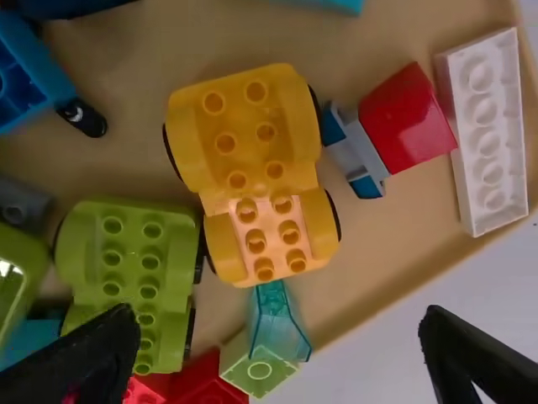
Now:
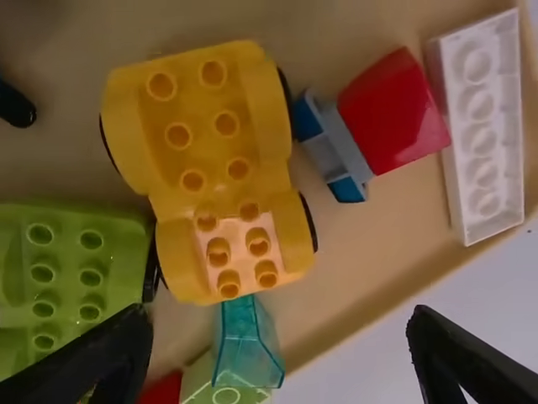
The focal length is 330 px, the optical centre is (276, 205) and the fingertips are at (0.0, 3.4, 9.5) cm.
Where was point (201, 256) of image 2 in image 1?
[242, 245]
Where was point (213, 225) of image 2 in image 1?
[253, 218]
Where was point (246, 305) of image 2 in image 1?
[278, 289]
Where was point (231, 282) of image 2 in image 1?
[267, 267]
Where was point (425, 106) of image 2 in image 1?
[434, 113]
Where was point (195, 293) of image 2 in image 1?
[236, 276]
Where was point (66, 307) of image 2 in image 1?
[130, 287]
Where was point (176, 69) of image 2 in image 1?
[225, 89]
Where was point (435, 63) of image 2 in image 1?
[443, 75]
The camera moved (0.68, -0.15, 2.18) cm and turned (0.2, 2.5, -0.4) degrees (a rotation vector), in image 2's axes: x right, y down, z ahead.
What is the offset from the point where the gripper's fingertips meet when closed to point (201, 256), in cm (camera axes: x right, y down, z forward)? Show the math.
In image 1: (242, 245)
Lens distortion: small
Corrected for the turn = (242, 245) rotated by (-0.2, -2.5, 0.4) degrees = (227, 246)
Shift in x = 227 - 201 = 26 px
Pixels from centre = 227 - 276 = -49 px
Depth = (focal length * move right - pixels from centre * move ahead) / shift = (330 * 0.68 - (-49) * 2.18) / 26 = (224.4 - (-106.82)) / 26 = 331.22 / 26 = 12.7 cm
Right of the camera = (x - centre x) * depth / focal length = (201 - 276) * 12.7 / 330 = -2.9 cm
Down from the camera = (y - centre y) * depth / focal length = (256 - 205) * 12.7 / 330 = 2.0 cm
Offset = (right, down, depth) - fingertips = (-2.9, 2.0, 12.7) - (0.0, 3.4, 9.5) = (-2.9, -1.4, 3.2) cm
Would the fingertips close on that exact spot? no
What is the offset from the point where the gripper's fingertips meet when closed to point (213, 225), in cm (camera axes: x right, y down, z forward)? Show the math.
In image 1: (253, 218)
Lens distortion: small
Corrected for the turn = (253, 218) rotated by (-0.2, -2.5, 0.4) degrees = (238, 219)
Shift in x = 238 - 213 = 25 px
Pixels from centre = 238 - 276 = -38 px
Depth = (focal length * move right - pixels from centre * move ahead) / shift = (330 * 0.68 - (-38) * 2.18) / 25 = (224.4 - (-82.84)) / 25 = 307.24 / 25 = 12.3 cm
Right of the camera = (x - centre x) * depth / focal length = (213 - 276) * 12.3 / 330 = -2.3 cm
Down from the camera = (y - centre y) * depth / focal length = (225 - 205) * 12.3 / 330 = 0.7 cm
Offset = (right, down, depth) - fingertips = (-2.3, 0.7, 12.3) - (0.0, 3.4, 9.5) = (-2.3, -2.7, 2.8) cm
Would the fingertips close on that exact spot? no
